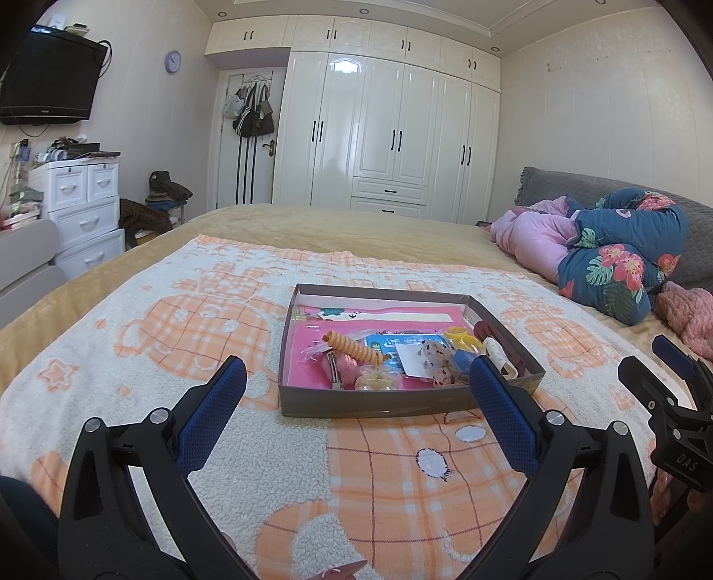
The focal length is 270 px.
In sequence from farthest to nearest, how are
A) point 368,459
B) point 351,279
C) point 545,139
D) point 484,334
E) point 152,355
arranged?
point 545,139 > point 351,279 > point 484,334 > point 152,355 > point 368,459

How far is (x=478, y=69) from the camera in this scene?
2.183 meters

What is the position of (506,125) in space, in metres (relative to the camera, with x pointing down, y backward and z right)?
(-1.743, -2.323, 1.648)

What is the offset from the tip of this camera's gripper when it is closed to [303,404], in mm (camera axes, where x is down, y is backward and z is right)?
(70, -90, -46)

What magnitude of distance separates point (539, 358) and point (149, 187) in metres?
2.646

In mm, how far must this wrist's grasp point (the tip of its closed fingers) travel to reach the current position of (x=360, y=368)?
142

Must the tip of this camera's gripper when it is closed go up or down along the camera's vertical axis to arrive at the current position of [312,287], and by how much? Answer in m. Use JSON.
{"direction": "up", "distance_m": 0.029}

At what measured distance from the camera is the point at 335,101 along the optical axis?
228.6cm

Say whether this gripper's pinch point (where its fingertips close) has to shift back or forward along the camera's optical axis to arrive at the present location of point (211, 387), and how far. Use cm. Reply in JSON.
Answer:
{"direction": "back", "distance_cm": 5.2}

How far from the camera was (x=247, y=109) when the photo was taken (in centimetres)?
255.1

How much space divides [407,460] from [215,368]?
21.4cm

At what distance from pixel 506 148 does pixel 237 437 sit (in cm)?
319.7

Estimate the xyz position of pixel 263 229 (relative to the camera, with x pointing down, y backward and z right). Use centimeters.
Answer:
(-19.0, -91.4, -32.4)

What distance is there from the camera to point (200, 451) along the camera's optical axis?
61 millimetres

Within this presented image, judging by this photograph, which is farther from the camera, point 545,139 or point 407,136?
point 407,136

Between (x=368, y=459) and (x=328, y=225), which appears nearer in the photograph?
(x=368, y=459)

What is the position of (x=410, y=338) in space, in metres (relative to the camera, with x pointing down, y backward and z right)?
(0.076, -0.373, 0.076)

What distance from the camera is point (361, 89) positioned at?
2.257m

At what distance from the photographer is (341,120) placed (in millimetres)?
2369

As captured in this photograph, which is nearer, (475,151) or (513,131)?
(513,131)

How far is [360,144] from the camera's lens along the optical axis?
8.154ft

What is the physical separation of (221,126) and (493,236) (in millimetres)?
3187

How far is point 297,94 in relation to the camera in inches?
86.98

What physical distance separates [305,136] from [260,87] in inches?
42.57

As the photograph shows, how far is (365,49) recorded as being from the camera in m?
2.065

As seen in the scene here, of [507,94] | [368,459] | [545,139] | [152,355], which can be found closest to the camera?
[368,459]

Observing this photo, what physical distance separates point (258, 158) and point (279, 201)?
789mm
